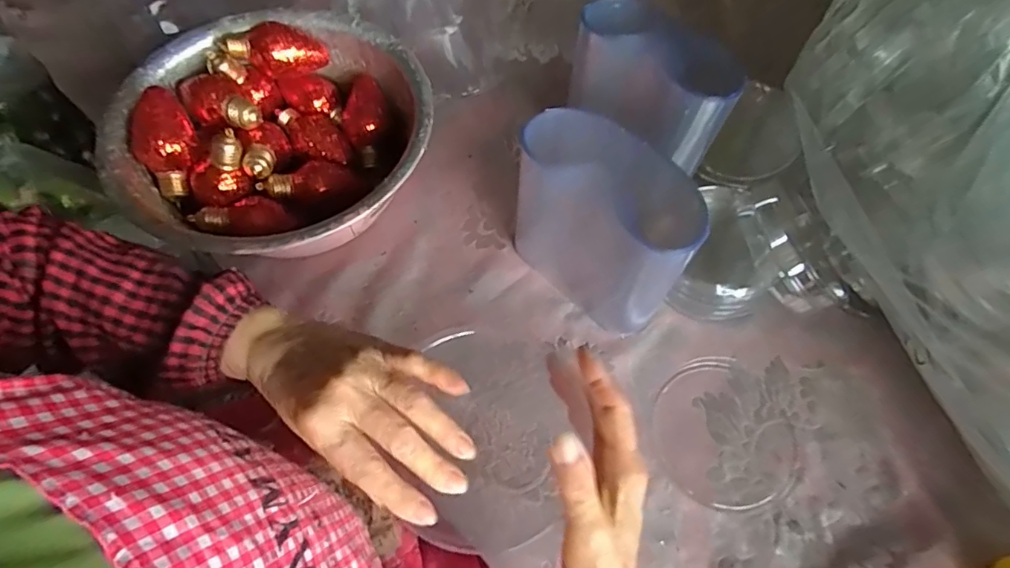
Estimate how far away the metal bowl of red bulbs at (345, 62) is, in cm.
50.7
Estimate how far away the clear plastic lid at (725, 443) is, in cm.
44.3
